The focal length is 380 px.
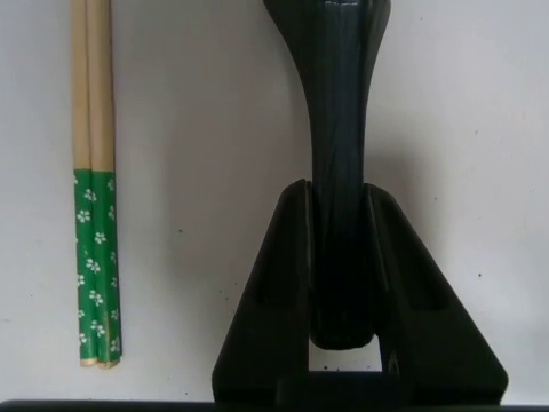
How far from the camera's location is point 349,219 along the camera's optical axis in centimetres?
11.7

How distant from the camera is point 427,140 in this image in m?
0.151

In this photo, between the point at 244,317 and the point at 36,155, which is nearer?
the point at 244,317

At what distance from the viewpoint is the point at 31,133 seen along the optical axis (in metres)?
0.155

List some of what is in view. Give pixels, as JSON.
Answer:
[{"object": "spoon", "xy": [339, 137]}]

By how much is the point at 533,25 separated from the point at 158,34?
0.151 m

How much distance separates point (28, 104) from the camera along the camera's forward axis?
15.6cm

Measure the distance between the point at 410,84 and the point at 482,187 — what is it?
5.3 cm

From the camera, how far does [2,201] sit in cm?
15.5

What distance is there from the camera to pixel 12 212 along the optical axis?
0.155m

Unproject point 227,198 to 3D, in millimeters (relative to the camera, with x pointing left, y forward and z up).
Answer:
(19, 153, 3)

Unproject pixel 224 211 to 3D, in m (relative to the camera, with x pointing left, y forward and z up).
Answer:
(0.020, 0.153, -0.002)

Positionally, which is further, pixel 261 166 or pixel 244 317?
pixel 261 166

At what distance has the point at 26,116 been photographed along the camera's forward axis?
0.511ft

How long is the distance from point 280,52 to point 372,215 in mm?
82

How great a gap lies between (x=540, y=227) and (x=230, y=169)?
132 mm

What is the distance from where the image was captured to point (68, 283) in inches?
6.05
